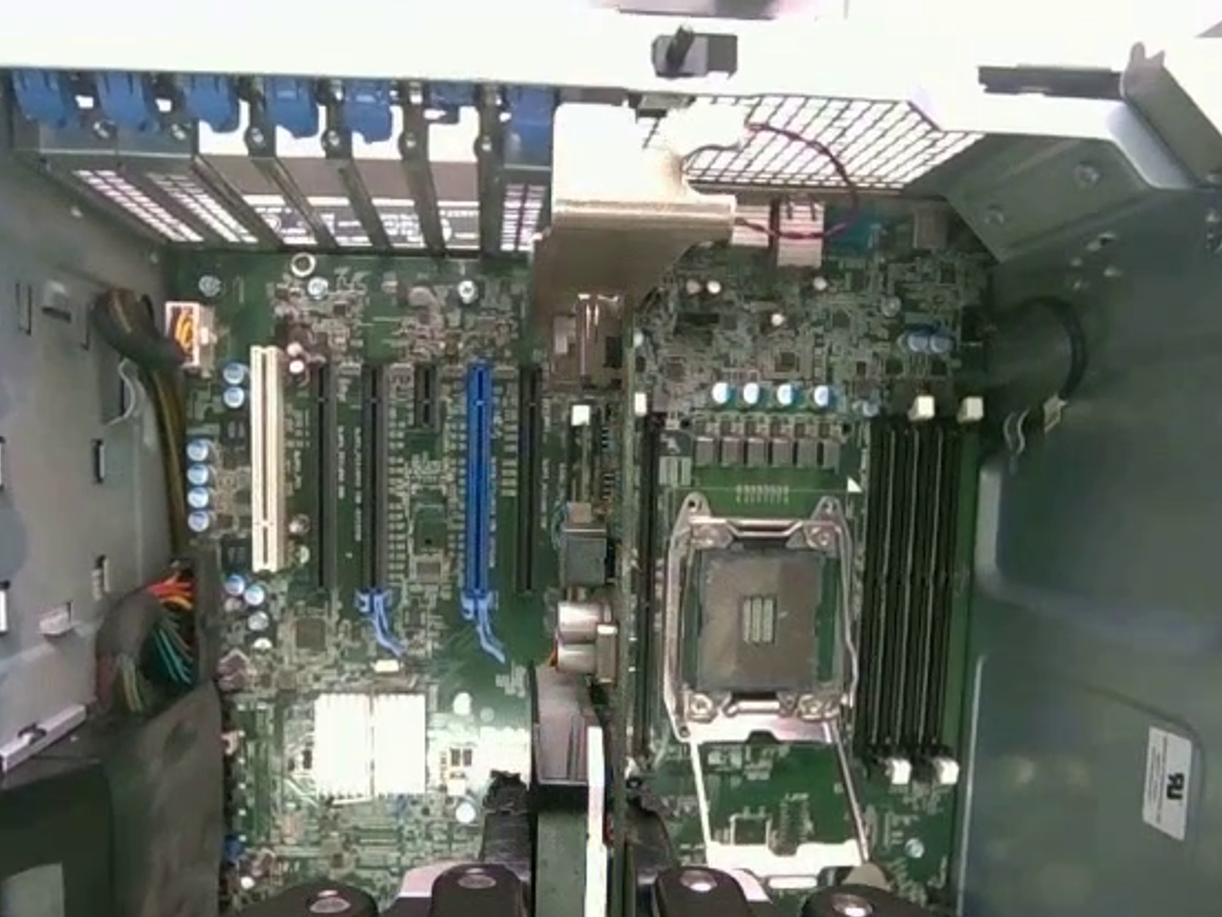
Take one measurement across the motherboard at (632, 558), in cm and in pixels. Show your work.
True size ~ 30.3 cm
Opposite edges: (223, 560), (967, 558)
Size in pixels = sqrt((967 - 223)**2 + (560 - 558)**2) = 744 px
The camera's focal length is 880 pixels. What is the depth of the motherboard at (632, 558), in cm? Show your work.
Depth = focal length * true size / size in pixels = 880 * 30.3 / 744 = 35.8 cm
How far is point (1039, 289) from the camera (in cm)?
31.7
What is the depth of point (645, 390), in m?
0.348
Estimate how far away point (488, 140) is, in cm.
23.2
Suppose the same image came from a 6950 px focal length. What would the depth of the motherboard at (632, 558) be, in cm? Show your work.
Depth = focal length * true size / size in pixels = 6950 * 30.3 / 744 = 283.0 cm
